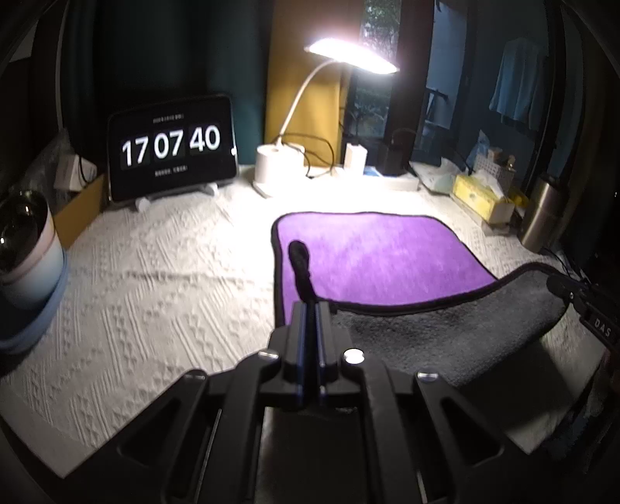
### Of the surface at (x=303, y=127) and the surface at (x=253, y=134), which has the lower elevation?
The surface at (x=253, y=134).

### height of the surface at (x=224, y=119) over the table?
11.6 cm.

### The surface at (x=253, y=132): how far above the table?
8.1 cm.

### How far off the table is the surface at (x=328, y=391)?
11.4 cm.

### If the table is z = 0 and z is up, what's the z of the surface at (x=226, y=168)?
3.1 cm.

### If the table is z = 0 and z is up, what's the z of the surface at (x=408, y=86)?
23.6 cm.

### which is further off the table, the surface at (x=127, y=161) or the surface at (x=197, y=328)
The surface at (x=127, y=161).

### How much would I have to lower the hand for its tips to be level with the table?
7.7 cm.

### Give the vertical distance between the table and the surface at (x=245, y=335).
0.0 cm.

